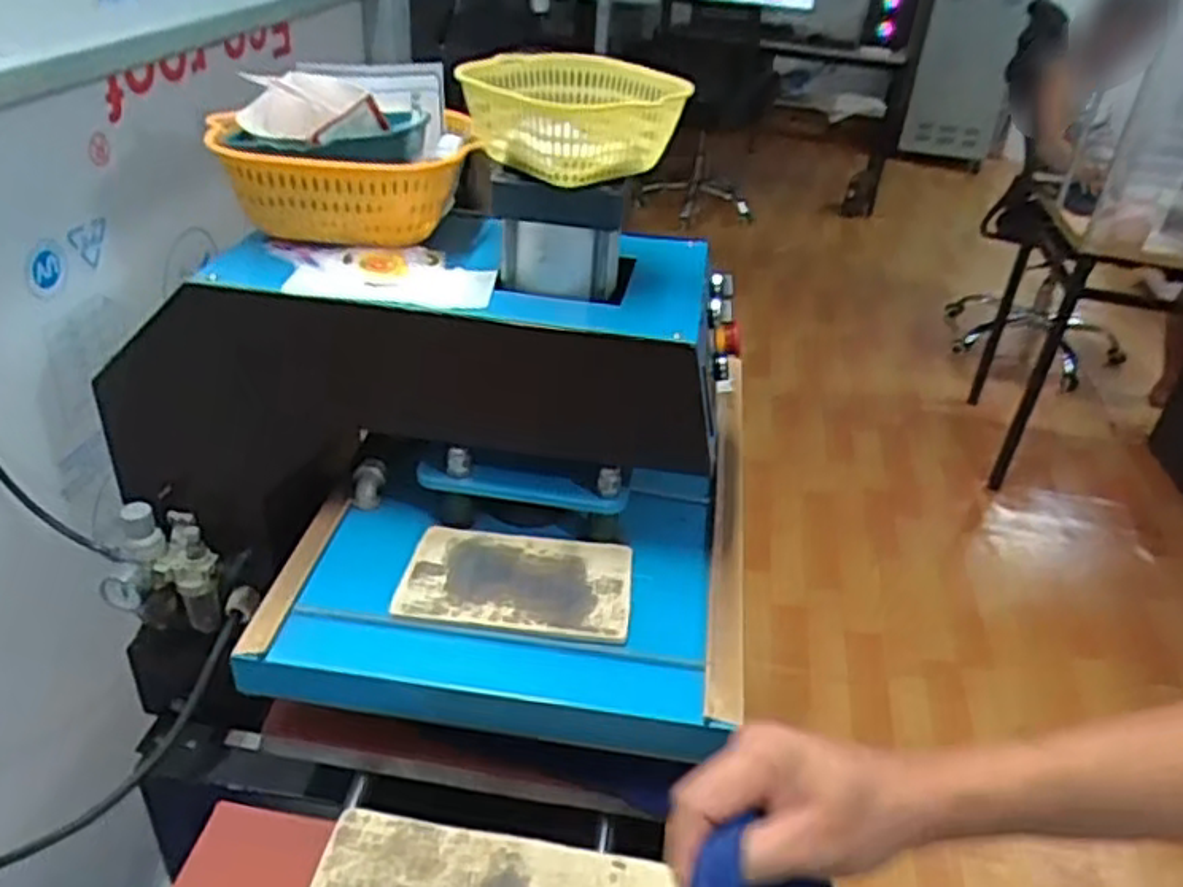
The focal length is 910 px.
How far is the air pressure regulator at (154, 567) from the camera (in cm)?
89.6
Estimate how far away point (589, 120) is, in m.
0.759
